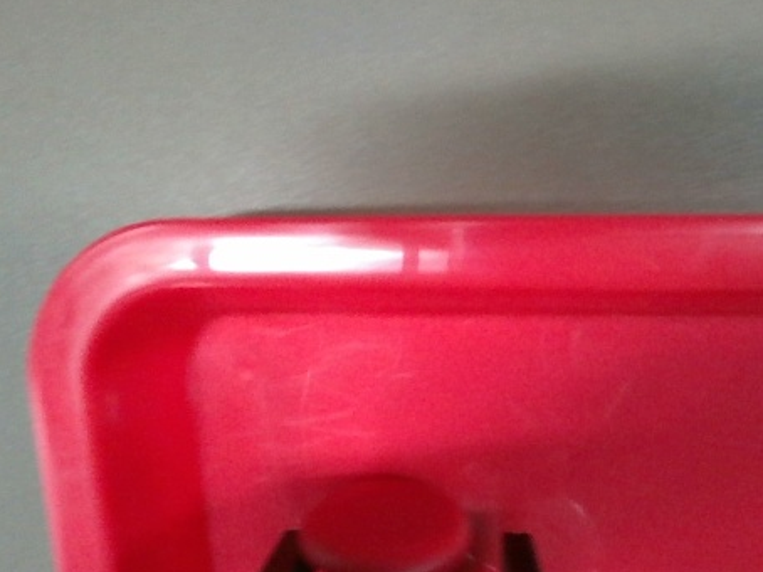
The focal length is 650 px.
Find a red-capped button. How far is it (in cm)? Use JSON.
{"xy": [384, 532], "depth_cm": 14.1}
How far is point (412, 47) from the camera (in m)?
0.15
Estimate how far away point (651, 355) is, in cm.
15.6
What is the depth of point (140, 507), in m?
0.15
